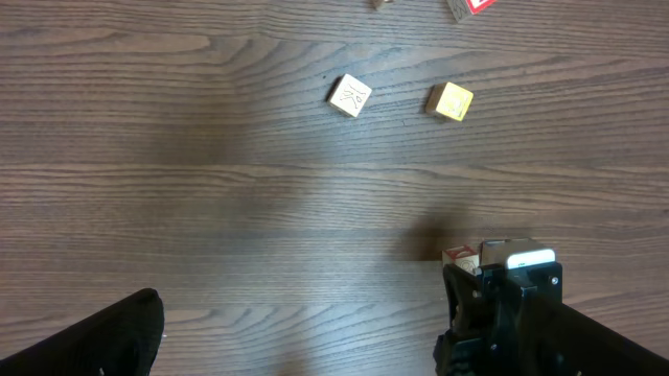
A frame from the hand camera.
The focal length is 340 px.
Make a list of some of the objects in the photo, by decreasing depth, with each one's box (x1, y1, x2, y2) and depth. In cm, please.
- yellow wooden block: [425, 83, 474, 121], 32.6 cm
- white wooden block: [328, 74, 372, 117], 31.5 cm

